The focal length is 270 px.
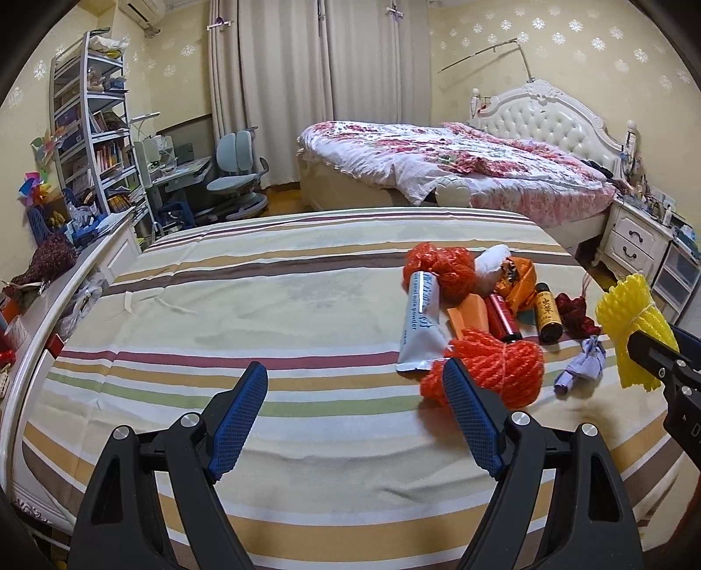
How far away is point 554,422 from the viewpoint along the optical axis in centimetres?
14.0

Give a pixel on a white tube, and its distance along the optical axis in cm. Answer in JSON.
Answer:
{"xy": [419, 325], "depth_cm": 20.3}

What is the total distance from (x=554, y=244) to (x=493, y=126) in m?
2.711

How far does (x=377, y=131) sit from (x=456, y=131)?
91.9 centimetres

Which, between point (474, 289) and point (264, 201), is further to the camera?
point (264, 201)

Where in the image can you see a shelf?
(92, 132)

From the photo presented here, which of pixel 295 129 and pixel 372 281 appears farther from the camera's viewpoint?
pixel 295 129

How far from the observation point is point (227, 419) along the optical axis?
72mm

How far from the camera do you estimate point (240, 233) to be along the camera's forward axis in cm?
41.5

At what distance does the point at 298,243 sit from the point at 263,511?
325 millimetres

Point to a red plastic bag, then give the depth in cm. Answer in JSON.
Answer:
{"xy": [443, 268], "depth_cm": 24.1}

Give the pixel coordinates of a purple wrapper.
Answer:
[581,368]

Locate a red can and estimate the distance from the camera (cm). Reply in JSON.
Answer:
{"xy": [504, 318], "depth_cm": 20.1}

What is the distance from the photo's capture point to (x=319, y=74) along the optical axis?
205.5 cm

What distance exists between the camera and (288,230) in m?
0.405

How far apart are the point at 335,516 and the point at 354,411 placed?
74 mm

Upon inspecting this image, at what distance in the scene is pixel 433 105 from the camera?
268.8cm

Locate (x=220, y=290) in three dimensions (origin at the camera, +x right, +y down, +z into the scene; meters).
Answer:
(-0.156, -0.005, 0.286)

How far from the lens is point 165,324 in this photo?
24.3 cm

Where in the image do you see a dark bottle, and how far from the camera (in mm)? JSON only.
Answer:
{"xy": [548, 311], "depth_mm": 202}

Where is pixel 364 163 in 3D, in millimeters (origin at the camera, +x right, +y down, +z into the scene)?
(38, -493, 925)

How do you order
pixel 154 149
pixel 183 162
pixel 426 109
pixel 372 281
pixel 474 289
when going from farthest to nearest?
pixel 426 109 > pixel 183 162 > pixel 154 149 > pixel 372 281 > pixel 474 289

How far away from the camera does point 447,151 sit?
76.8 cm
